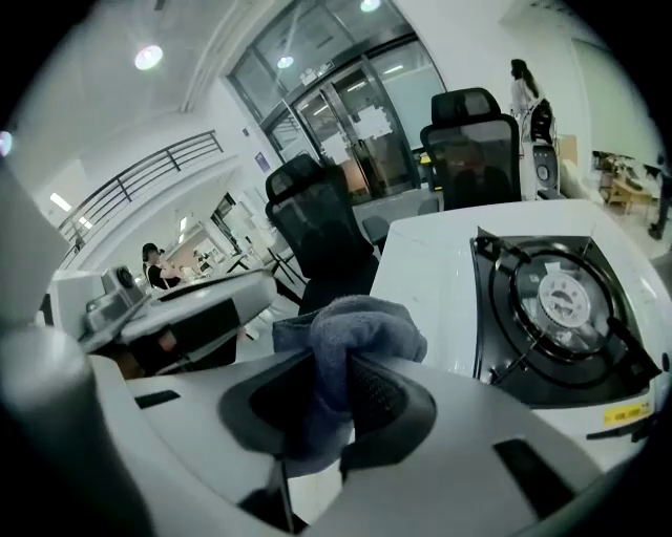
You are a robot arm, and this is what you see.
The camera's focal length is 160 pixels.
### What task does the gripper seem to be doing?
It seems to be picking up or moving a cloth.

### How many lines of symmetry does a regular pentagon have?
A regular pentagon has five lines of symmetry.

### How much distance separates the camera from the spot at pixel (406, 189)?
Around 263.6 centimetres

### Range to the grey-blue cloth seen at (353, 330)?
Around 9.7 centimetres

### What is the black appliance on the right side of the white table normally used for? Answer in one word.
Cooking

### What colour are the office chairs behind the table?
The office chairs are black.

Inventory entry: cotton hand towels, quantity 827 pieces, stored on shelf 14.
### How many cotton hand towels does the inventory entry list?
827 pieces

